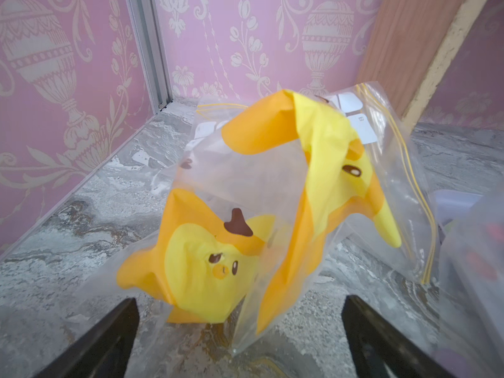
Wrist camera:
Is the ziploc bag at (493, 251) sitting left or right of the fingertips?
Right
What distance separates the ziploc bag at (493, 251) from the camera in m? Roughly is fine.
About 0.19 m
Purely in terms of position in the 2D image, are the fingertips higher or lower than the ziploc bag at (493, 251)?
Lower
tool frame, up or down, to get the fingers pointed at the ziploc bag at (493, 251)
Down
